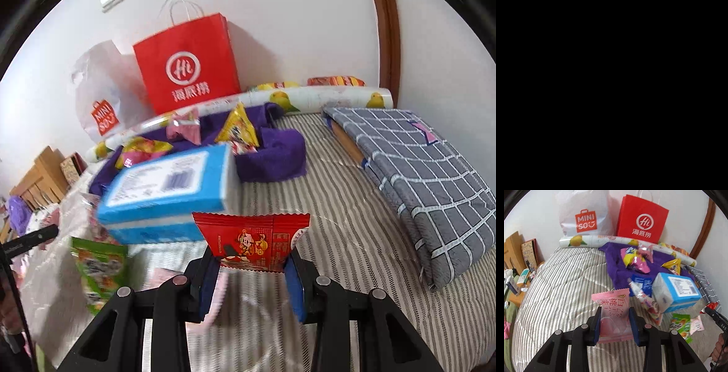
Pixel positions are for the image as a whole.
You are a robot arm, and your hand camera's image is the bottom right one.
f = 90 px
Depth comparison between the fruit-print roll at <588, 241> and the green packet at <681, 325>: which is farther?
the fruit-print roll

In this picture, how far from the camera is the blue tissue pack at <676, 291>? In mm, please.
169 mm

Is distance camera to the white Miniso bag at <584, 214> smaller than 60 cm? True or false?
true

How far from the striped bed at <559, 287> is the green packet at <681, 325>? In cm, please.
29.2 cm

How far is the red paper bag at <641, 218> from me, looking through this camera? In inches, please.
13.0 in

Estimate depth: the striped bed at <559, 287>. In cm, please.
19.8 cm

